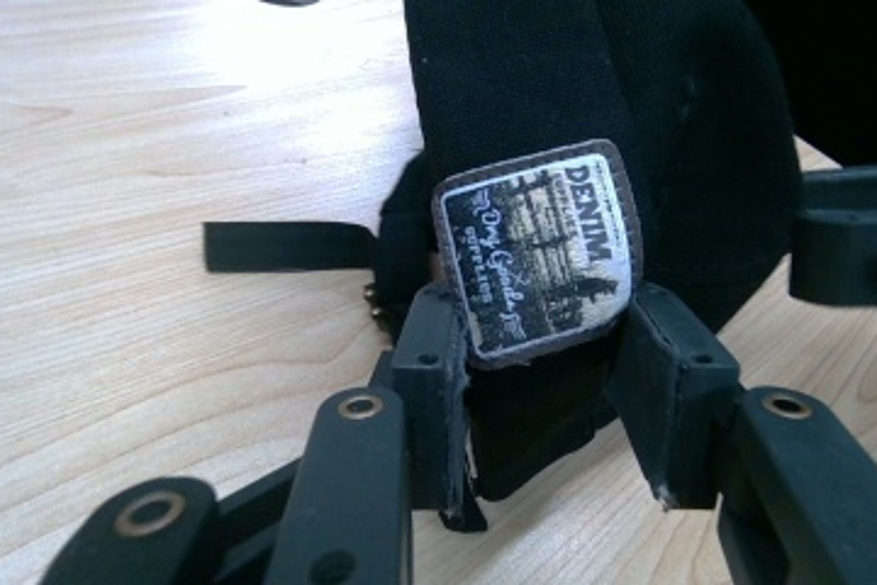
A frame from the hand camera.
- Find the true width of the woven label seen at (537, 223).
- ~0.031m
